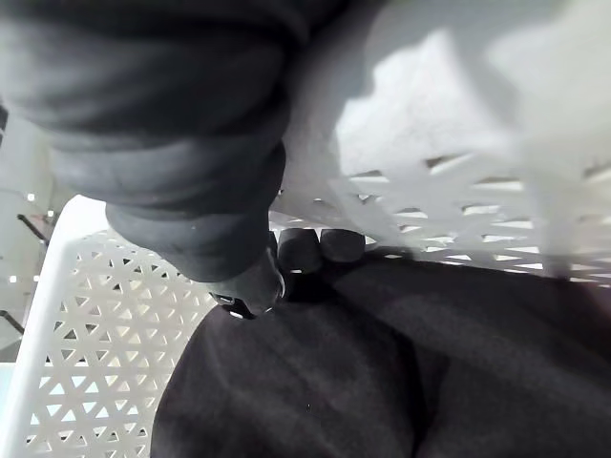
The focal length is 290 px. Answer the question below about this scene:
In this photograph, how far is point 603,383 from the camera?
99mm

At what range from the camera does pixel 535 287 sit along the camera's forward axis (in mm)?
121

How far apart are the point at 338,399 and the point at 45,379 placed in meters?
0.148

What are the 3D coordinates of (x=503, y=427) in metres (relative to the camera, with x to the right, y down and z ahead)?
(0.073, 0.068, 0.102)

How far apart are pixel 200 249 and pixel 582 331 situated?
0.479ft

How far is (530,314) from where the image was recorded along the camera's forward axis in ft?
0.377

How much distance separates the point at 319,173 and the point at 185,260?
41mm

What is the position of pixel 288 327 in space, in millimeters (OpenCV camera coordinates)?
(-5, 40, 130)

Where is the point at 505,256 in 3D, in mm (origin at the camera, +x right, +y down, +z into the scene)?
(77, 6, 108)

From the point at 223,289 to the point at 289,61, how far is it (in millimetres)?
59

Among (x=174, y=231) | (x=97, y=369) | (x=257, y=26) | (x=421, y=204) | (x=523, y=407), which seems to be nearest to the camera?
(x=257, y=26)

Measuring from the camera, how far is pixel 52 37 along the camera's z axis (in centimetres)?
3.4

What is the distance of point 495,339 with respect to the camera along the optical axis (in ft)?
0.362

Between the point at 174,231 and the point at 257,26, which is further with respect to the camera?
the point at 174,231

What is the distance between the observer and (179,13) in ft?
0.115

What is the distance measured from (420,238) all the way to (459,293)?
0.116 ft

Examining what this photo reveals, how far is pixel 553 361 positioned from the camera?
10.5 centimetres

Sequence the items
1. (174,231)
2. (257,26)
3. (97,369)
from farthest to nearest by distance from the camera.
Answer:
(97,369) → (174,231) → (257,26)

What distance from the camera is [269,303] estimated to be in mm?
94

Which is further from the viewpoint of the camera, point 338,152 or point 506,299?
point 506,299

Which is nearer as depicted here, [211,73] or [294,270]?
[211,73]

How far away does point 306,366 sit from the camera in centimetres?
12.0

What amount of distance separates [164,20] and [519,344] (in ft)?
0.461
